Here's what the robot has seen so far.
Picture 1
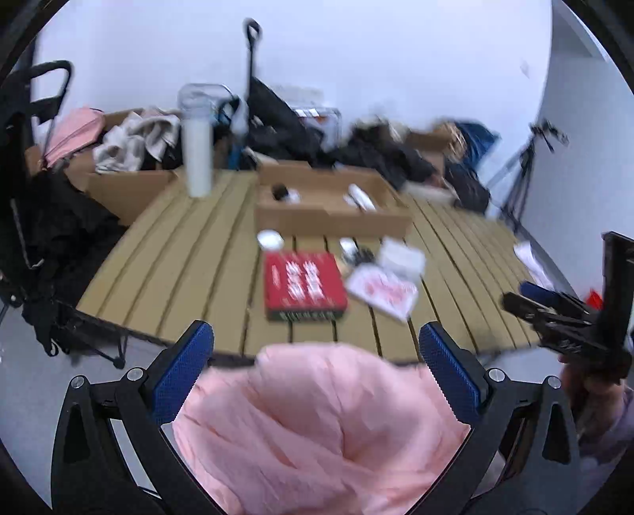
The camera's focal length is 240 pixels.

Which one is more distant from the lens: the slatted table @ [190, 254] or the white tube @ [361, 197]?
the white tube
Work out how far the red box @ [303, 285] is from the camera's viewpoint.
12.7 inches
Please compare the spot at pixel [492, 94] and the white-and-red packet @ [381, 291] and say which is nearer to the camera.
the white-and-red packet @ [381, 291]
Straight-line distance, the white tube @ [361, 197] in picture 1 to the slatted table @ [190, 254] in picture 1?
15.8 inches
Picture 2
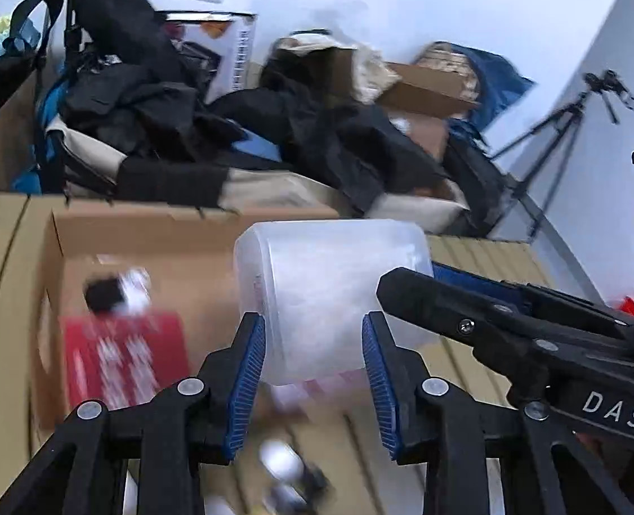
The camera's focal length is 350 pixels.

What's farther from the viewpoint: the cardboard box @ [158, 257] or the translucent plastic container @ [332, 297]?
the cardboard box
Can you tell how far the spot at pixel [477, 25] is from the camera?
31.0 inches
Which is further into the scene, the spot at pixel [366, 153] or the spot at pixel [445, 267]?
the spot at pixel [366, 153]
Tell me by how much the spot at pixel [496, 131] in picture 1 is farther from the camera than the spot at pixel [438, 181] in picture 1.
5.3 inches
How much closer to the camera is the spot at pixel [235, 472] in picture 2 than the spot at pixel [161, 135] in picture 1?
13.3 inches
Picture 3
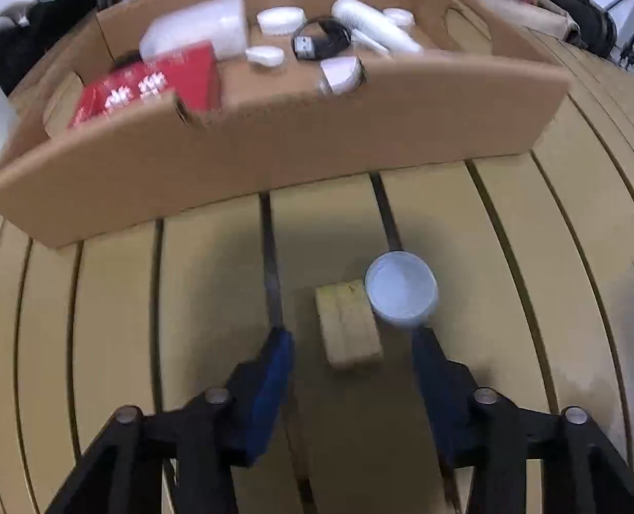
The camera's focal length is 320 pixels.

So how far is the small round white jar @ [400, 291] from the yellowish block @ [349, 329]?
1.0 inches
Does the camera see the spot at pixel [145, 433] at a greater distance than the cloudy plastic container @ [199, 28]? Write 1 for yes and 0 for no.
0
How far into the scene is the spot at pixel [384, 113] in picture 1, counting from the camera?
39.5 inches
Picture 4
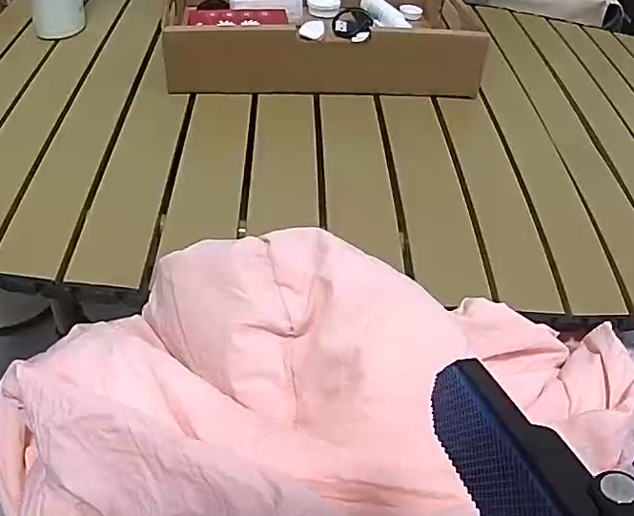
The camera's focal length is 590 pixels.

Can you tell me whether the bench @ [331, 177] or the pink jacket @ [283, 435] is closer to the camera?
the pink jacket
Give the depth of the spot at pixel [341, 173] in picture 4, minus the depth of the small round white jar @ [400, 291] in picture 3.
13.4 inches
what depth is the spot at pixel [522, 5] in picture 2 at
29.3 inches
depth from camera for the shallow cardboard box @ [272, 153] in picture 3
5.2 inches
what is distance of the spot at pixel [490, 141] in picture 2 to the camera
45.1 inches
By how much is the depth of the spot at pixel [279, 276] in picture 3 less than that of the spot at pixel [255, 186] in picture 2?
13.5 inches
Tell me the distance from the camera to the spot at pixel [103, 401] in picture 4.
9.9 inches
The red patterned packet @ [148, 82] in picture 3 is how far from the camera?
6.1 inches
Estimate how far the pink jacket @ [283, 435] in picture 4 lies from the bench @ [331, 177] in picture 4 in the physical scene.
10.5 inches
